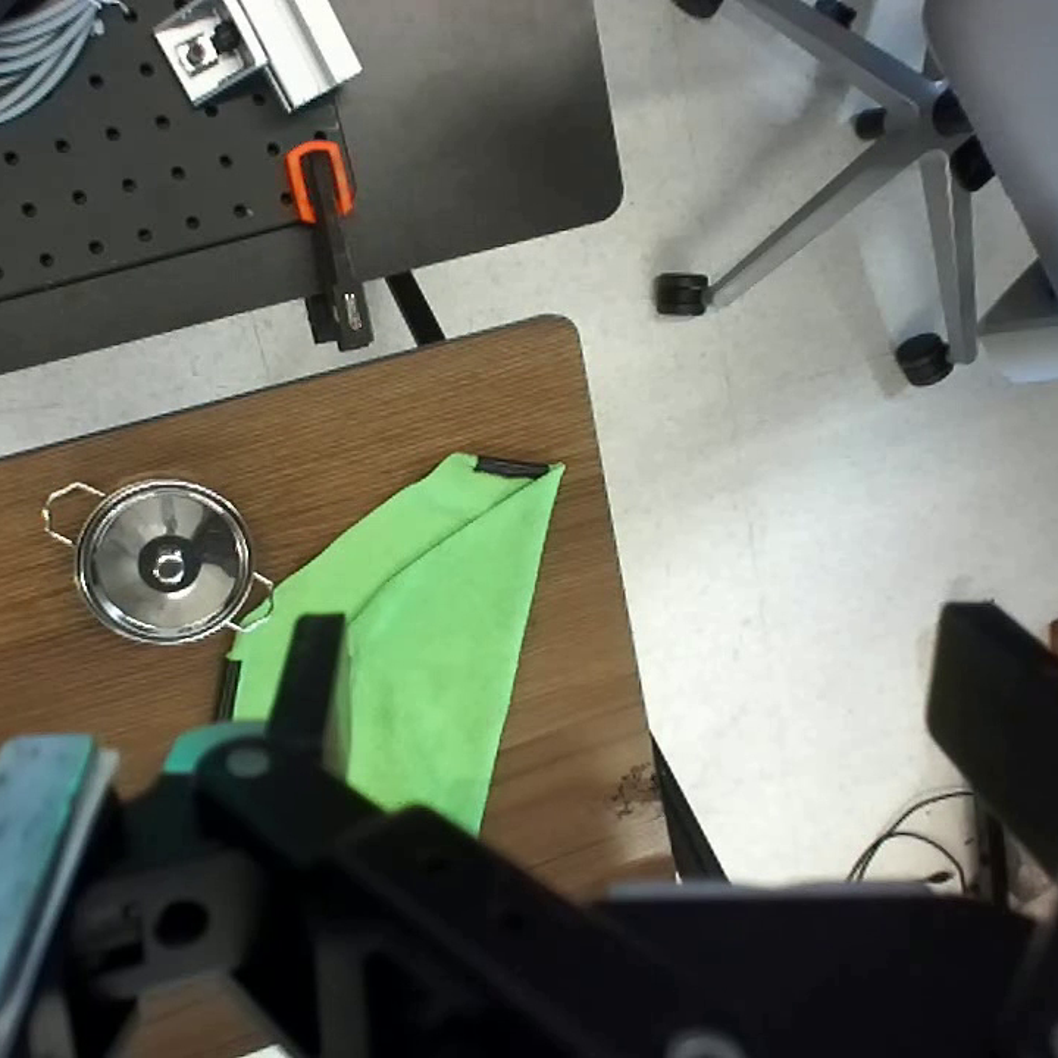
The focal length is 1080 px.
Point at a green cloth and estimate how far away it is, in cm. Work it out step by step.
Location: (426, 570)
Opposite edges: (274, 592), (519, 649)
Size in the image = √((519 − 274)² + (649 − 592)²) = 252 px
True size ≈ 16.3 cm
Depth = focal length × true size / size in the image = 1080 × 16.3 / 252 = 69.9 cm
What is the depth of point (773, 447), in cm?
147.1
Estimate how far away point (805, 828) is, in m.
1.635
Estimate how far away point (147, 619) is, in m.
0.649
